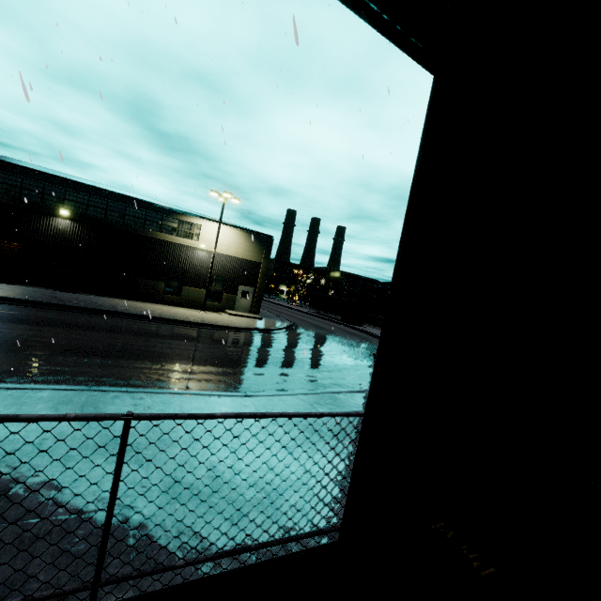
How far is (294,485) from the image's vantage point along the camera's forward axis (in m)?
4.85

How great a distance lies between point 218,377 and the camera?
10.2m

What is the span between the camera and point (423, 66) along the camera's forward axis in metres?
1.87

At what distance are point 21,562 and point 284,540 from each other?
103 inches

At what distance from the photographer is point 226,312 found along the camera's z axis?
26781 mm

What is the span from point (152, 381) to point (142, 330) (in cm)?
718

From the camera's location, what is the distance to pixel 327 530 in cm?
258

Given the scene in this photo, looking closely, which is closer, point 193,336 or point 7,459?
point 7,459

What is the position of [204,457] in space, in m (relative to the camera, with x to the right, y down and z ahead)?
(-1.63, 2.66, 5.09)

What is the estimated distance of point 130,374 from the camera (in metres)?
8.78

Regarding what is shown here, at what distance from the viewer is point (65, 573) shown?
2.84 m

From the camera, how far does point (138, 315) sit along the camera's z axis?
17250mm

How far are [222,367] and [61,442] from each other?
6701 mm

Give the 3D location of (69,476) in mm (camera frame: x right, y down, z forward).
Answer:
(-3099, 2367, 4039)

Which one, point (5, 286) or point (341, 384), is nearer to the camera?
point (341, 384)

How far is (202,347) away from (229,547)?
430 inches

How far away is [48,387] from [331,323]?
37.8 meters

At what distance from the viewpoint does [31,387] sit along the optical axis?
6211 millimetres

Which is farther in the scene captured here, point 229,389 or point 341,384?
point 341,384

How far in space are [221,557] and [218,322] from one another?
19270 millimetres

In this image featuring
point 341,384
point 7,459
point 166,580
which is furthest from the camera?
point 341,384

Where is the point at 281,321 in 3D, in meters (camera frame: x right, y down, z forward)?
(-1.87, 2.06, 29.25)

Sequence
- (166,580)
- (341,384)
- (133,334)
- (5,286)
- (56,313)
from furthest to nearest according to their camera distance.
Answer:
1. (5,286)
2. (56,313)
3. (133,334)
4. (341,384)
5. (166,580)
